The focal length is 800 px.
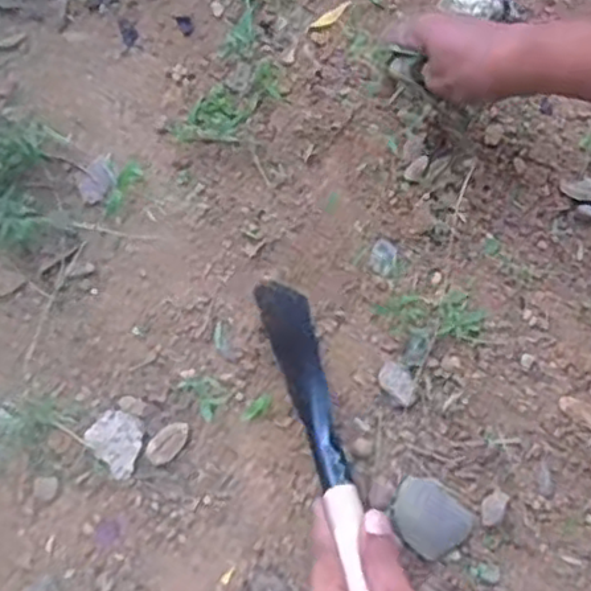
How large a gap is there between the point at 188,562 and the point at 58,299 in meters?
0.219

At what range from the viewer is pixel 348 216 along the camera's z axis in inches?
24.49

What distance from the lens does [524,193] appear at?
0.600m

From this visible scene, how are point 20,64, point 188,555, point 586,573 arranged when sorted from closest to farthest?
point 586,573, point 188,555, point 20,64

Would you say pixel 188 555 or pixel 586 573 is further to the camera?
pixel 188 555

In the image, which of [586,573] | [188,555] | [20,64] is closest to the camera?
[586,573]

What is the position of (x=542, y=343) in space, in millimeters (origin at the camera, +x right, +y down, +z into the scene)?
(180, 35, 570)

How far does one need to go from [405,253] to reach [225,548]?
0.242 meters

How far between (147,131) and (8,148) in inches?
4.19

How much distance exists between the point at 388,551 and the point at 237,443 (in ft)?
0.577

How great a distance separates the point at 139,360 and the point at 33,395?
0.253 feet

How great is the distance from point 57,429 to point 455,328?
0.963ft

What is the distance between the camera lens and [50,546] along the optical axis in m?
0.624

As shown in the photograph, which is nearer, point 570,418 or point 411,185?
point 570,418

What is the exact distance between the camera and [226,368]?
0.621 meters

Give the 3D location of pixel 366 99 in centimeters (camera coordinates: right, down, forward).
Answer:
(5.7, -15.7, 63.3)

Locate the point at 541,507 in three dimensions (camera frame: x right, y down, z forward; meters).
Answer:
(0.170, 0.145, 0.548)

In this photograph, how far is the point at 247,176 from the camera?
65.0 cm

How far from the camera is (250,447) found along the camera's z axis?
61.0 cm

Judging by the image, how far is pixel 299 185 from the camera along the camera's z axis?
0.639 m

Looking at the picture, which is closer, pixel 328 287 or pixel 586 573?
pixel 586 573

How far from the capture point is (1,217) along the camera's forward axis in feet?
2.097

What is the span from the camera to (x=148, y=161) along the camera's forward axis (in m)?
0.675
